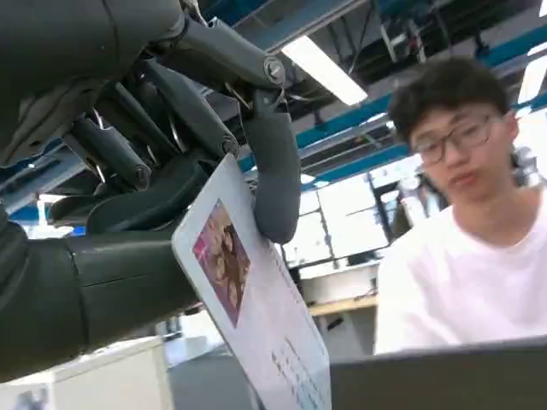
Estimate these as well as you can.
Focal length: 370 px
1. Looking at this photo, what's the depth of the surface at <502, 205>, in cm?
About 59.8 centimetres from the camera.
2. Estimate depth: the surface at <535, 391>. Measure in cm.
Close to 17.4 centimetres.
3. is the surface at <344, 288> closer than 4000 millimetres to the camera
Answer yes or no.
yes
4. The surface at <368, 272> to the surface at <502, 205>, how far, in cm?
approx 171.9 centimetres
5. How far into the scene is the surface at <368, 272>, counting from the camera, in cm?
Approximately 225.3 centimetres.
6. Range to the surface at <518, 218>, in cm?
It's about 59.9 centimetres away.
